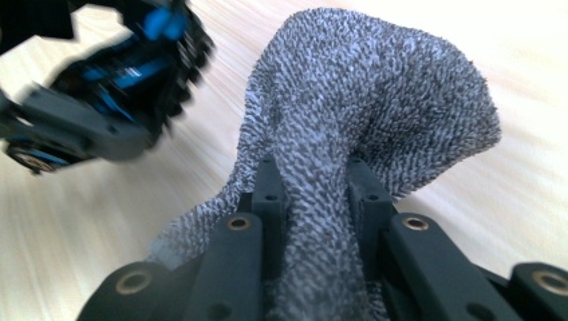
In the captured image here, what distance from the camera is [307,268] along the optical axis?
2.79 inches

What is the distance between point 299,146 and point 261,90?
0.112 feet

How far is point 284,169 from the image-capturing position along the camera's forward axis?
3.46 inches

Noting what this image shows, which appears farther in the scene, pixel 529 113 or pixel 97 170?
pixel 97 170

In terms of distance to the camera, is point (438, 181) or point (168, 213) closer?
point (438, 181)

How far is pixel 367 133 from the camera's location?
0.320ft

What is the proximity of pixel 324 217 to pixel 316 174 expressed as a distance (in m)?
0.013

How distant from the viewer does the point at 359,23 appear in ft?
0.319

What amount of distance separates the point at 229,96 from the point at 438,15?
0.624ft

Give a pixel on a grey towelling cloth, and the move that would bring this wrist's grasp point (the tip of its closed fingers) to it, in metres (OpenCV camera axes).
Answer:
(374,100), offset (0.020, -0.025, -0.020)

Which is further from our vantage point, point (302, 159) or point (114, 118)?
point (114, 118)

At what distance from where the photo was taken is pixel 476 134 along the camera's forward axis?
97mm

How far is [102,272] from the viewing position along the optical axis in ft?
0.613

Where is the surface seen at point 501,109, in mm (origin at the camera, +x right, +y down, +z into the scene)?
(142, -33, 188)

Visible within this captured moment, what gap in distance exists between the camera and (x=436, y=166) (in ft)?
0.348

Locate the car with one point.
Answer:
(134, 66)

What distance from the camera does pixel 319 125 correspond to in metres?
0.090

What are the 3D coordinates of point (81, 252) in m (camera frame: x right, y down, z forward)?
(-0.139, 0.063, 0.198)

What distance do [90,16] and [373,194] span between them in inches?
17.87
